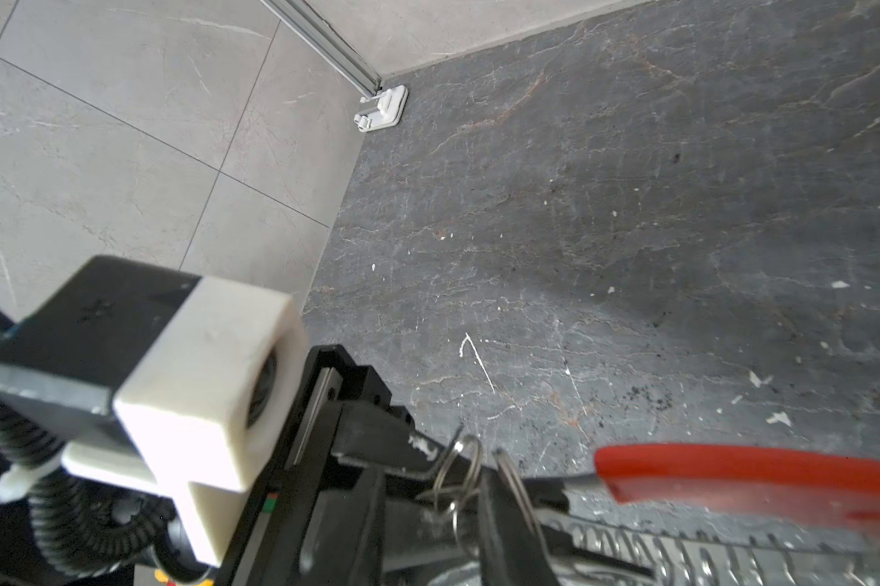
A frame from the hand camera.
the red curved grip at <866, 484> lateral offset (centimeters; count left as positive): -8.4
